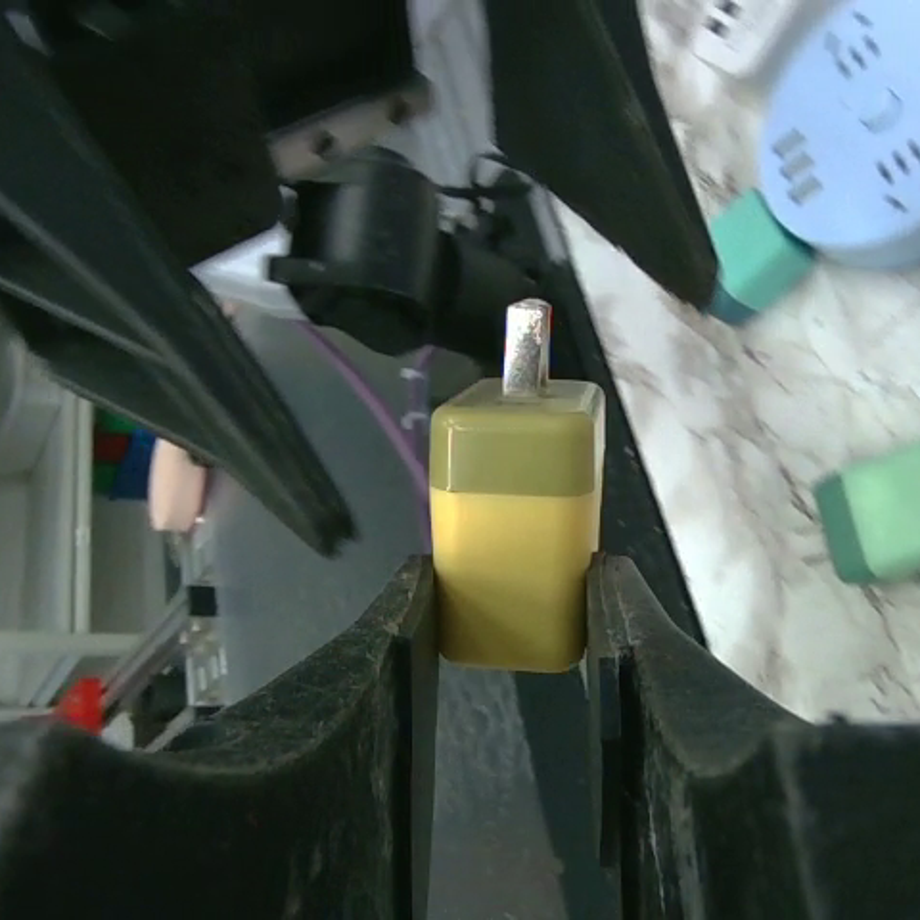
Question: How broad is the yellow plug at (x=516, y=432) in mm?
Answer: 27mm

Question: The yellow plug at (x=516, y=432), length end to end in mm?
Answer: 61mm

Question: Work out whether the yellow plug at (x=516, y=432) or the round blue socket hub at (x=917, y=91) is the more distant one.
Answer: the round blue socket hub

